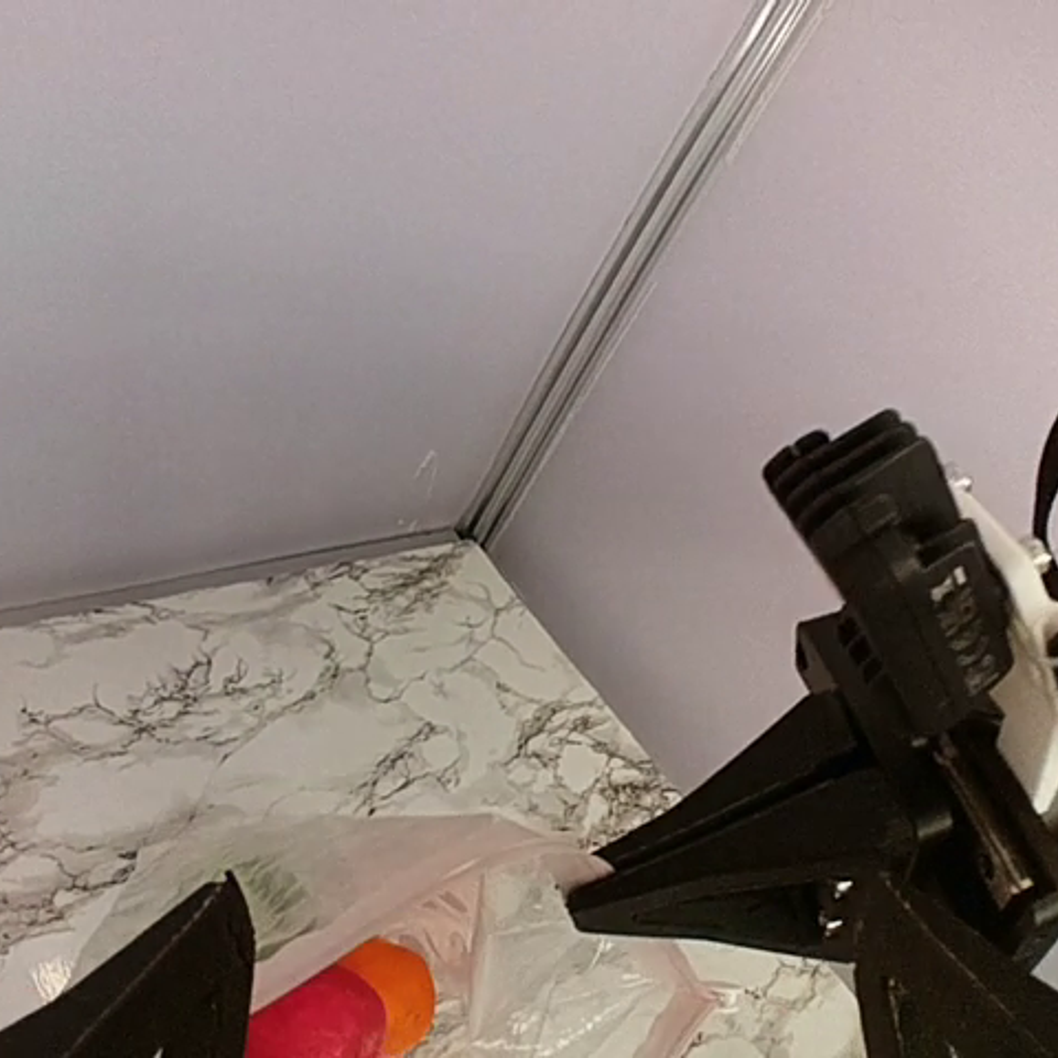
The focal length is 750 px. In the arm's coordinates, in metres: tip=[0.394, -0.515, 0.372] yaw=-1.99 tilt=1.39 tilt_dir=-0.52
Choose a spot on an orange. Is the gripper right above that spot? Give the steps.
Orange: pixel (395, 970)
Spot straight below the gripper: below the picture
Offset right in the picture: about 0.049 m
Offset up in the picture: about 0.093 m
Picture right, in the arm's axes = (cos(yaw), sin(yaw)) = (cos(-1.99), sin(-1.99)) = (-0.407, -0.913)
Picture up, in the arm's axes = (-sin(yaw), cos(yaw)) = (0.913, -0.407)
Move = offset right * picture right + offset up * picture up = 0.049 * (-0.407, -0.913) + 0.093 * (0.913, -0.407) = (0.065, -0.083) m
Target = tip + move = (0.394, -0.515) + (0.065, -0.083) = (0.459, -0.598) m
Length of the move = sqrt(0.065^2 + (-0.083)^2) = 0.105 m
Lined up (within 0.02 m)? 0.105 >= 0.02, so no
